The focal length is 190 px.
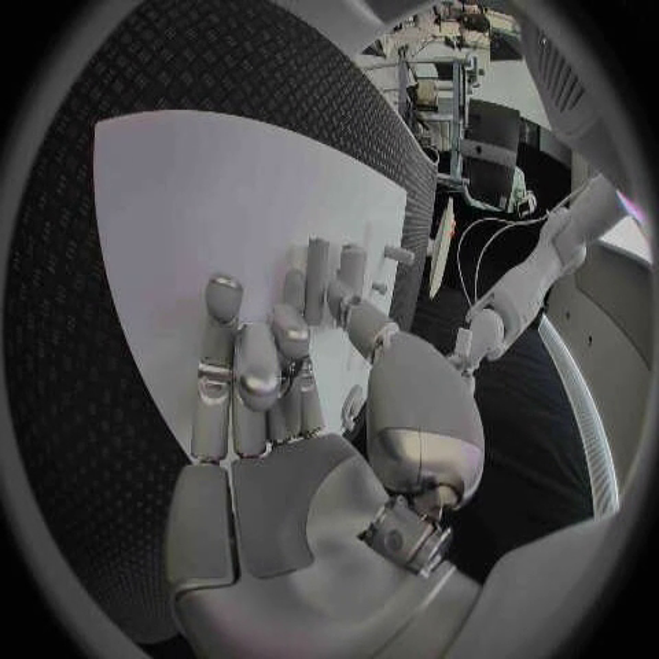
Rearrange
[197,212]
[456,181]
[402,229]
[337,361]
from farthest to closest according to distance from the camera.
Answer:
[456,181] > [402,229] > [337,361] > [197,212]

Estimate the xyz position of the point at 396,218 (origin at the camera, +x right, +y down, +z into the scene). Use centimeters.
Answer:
(12.0, -14.8, 27.6)

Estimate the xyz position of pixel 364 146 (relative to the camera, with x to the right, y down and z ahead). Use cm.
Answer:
(4.4, -16.2, 16.3)

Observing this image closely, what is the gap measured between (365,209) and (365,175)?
32 millimetres

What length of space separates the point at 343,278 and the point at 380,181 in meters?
0.14

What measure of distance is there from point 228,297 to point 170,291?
32 millimetres

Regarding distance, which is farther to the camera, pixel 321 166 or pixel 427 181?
pixel 427 181

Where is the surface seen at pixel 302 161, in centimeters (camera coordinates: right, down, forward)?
(-1.6, -9.8, 11.3)

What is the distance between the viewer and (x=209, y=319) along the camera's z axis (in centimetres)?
9.6

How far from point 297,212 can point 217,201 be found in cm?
5.9

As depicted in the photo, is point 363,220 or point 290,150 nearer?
point 290,150

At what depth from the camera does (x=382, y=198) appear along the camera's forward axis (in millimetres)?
218

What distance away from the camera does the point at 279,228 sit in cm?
11.7

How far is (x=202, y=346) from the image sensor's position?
98 millimetres

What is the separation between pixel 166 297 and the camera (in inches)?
2.88

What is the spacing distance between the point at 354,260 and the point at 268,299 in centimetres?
7.5

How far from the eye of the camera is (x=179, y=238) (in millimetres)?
70

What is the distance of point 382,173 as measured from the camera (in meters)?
0.21

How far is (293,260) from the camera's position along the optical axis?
0.441ft

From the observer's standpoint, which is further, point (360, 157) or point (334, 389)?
point (334, 389)

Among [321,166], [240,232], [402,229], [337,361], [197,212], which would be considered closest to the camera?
[197,212]

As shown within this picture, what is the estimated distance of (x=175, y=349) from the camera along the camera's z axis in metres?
0.08

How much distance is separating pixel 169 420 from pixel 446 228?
1583 millimetres
